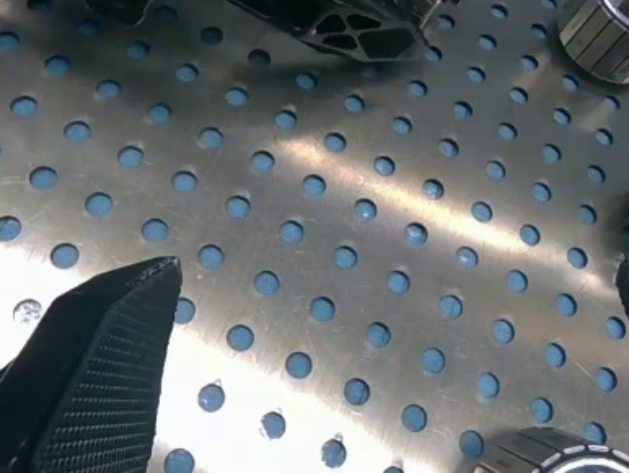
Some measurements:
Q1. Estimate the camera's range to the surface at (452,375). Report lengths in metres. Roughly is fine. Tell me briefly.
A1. Seen from the camera, the surface at (452,375) lies at a depth of 0.18 meters.

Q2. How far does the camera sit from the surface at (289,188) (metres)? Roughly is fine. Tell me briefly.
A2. The camera sees the surface at (289,188) at a depth of 0.19 meters.

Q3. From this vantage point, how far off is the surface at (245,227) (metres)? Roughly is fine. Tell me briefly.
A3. Relative to the camera, the surface at (245,227) sits at a depth of 0.18 meters.

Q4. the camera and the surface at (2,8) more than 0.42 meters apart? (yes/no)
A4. no

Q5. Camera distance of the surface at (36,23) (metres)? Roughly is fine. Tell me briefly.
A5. Relative to the camera, the surface at (36,23) sits at a depth of 0.19 meters.

